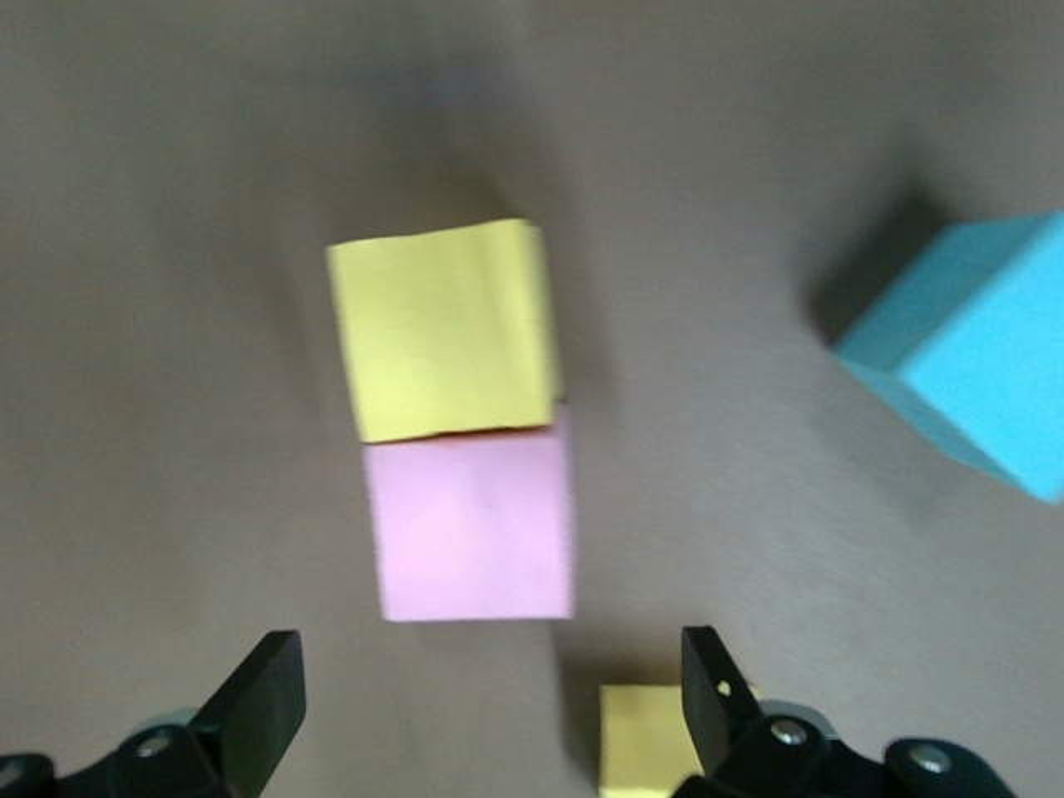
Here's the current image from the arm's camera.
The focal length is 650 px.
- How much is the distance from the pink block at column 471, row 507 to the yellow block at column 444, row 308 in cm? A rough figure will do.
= 6
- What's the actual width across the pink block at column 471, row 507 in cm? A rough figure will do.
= 6
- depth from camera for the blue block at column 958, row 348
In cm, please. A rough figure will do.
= 18
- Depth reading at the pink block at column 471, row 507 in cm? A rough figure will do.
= 20
